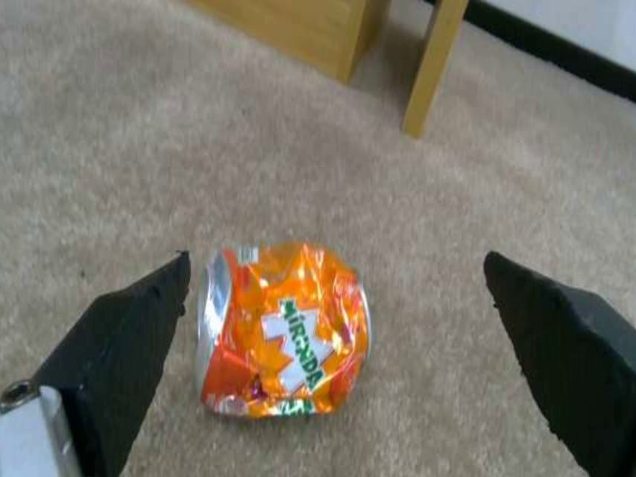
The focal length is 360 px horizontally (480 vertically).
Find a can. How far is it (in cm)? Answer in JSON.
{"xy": [285, 323], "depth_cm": 21.9}
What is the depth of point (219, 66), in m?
0.461
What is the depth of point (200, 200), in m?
0.315
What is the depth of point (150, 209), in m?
0.294
